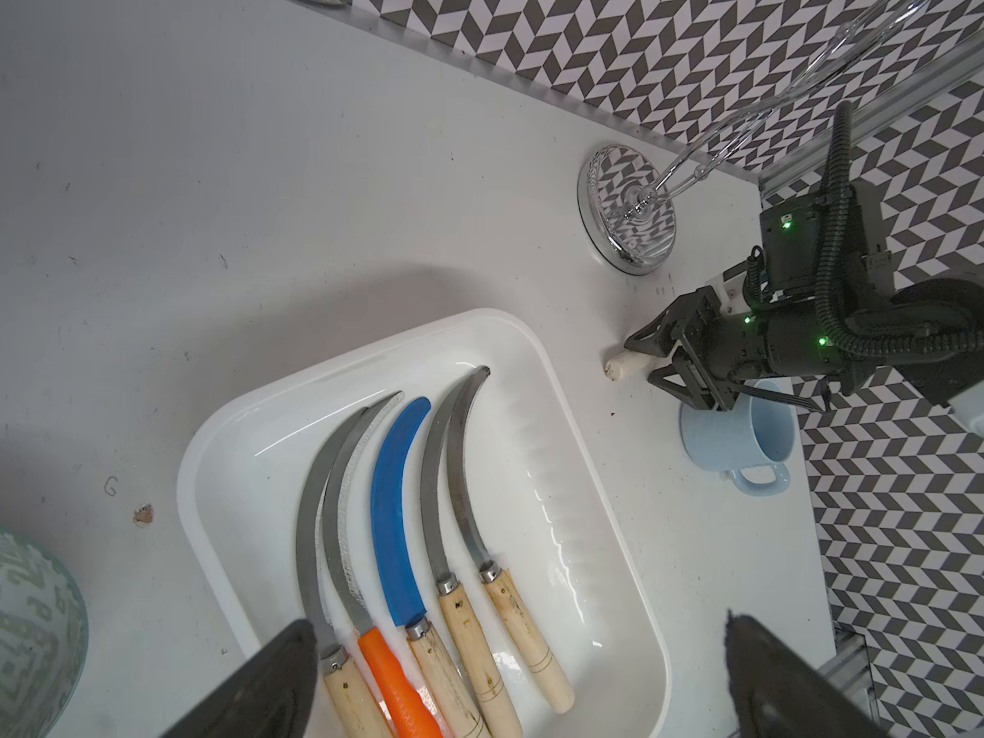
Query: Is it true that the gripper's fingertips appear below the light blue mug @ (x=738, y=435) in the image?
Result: yes
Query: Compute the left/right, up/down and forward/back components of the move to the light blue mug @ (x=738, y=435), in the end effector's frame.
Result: right: 25.7cm / down: 14.9cm / forward: 30.9cm
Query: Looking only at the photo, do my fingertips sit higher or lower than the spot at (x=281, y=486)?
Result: lower
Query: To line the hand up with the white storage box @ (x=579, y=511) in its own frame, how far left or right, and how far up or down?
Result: right: 7.5cm / down: 17.0cm
